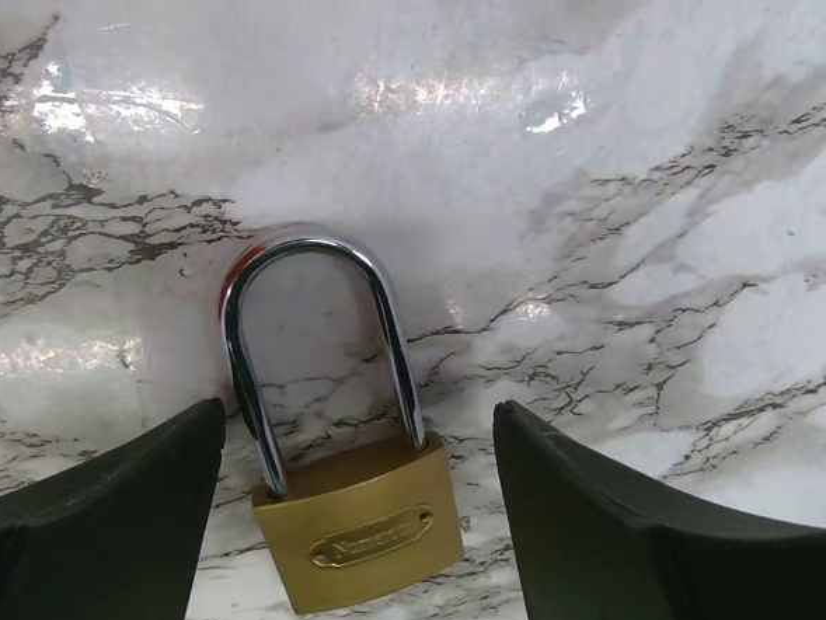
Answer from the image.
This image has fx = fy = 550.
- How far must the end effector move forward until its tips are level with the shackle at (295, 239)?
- About 1 inch.
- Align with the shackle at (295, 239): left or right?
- It's left for the shackle at (295, 239).
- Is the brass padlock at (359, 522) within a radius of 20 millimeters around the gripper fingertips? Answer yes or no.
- No
